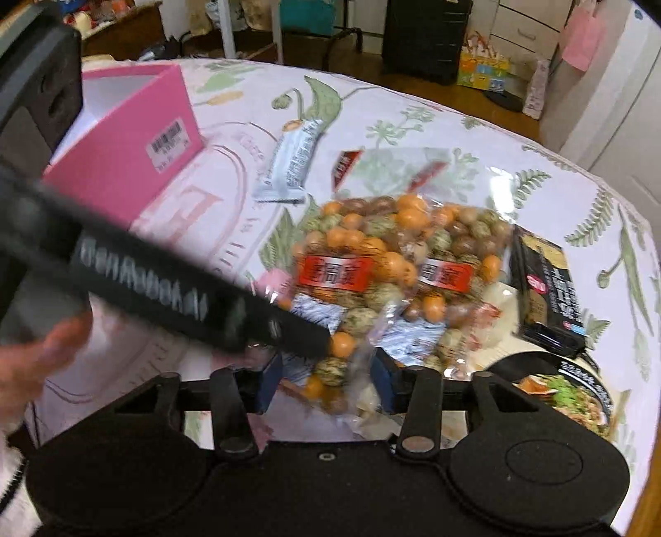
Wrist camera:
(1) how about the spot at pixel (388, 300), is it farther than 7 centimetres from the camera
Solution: yes
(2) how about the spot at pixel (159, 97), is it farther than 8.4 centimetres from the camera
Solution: yes
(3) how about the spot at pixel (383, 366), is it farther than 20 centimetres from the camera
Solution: no
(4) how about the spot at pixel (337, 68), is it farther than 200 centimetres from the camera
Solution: no
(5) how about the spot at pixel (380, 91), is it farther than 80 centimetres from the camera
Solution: no
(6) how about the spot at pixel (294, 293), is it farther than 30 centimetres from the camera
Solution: no
